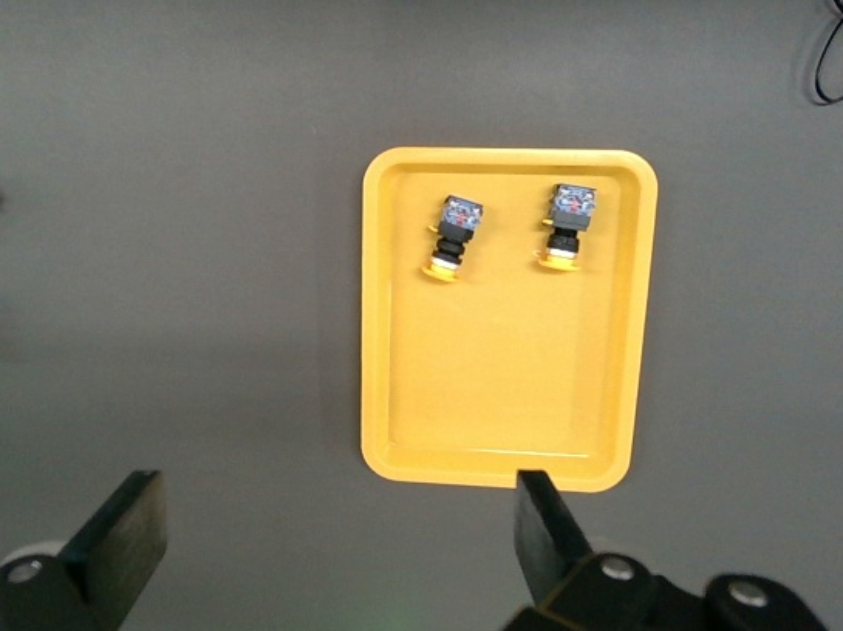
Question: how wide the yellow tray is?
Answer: 26.7 cm.

